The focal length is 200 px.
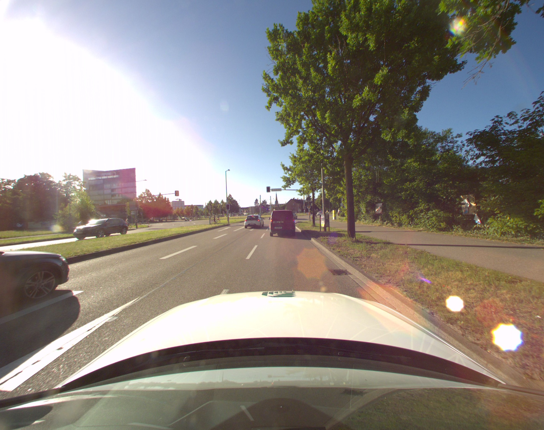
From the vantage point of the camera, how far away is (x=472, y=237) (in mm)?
8183

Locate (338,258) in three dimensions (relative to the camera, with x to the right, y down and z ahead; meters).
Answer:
(2.02, 1.41, 6.54)

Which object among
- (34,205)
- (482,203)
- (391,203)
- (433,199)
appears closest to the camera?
(482,203)

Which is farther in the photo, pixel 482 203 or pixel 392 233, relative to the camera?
pixel 392 233

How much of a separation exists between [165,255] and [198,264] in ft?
8.37

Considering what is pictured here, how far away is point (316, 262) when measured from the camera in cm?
645

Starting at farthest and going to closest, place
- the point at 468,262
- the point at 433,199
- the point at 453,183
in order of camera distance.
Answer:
the point at 433,199, the point at 453,183, the point at 468,262

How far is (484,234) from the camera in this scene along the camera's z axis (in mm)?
8191

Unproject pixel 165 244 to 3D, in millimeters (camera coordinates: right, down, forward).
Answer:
(-5834, 1627, 10813)

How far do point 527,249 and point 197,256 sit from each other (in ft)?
33.6

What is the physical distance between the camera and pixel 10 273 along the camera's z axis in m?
3.34

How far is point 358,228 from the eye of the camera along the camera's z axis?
14.8 m

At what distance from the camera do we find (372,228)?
1467 centimetres

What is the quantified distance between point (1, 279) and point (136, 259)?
3.83 metres

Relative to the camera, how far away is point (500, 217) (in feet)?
24.5

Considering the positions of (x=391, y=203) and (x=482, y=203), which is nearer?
(x=482, y=203)

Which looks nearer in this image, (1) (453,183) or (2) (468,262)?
(2) (468,262)

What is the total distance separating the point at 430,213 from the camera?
10.5 meters

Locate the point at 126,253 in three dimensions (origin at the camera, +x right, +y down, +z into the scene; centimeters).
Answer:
(-612, 163, 834)

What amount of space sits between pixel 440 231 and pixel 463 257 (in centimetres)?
535

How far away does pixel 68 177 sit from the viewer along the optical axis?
59.7 meters

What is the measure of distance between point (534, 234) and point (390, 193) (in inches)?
337

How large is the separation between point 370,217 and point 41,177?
268 feet
